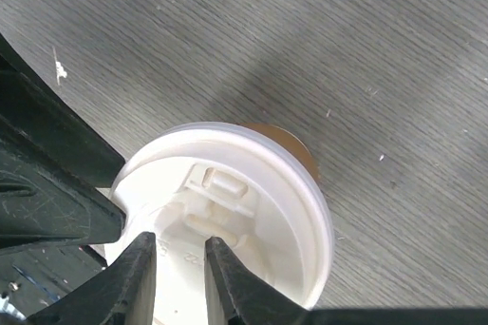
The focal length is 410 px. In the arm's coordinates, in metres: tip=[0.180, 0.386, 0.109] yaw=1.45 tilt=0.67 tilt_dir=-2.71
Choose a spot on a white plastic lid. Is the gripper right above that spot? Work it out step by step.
White plastic lid: at (211, 181)
Going straight down, the gripper lands at: (179, 245)
Gap right in the image ≈ 0.012 m
Gap up in the image ≈ 0.027 m
Image right, in the arm's axes = (cos(yaw), sin(yaw)) = (cos(1.45), sin(1.45)) = (0.121, 0.993)
Image up, in the arm's axes = (-sin(yaw), cos(yaw)) = (-0.993, 0.121)
Move = gap right × image right + gap up × image up = 0.012 × (0.121, 0.993) + 0.027 × (-0.993, 0.121) = (-0.025, 0.015) m
Goal = tip + move = (0.180, 0.386) + (-0.025, 0.015) = (0.155, 0.401) m
Distance to move = √((-0.025)² + 0.015²) = 0.029 m
Lined up (within 0.02 m)? 0.029 ≥ 0.02, so no
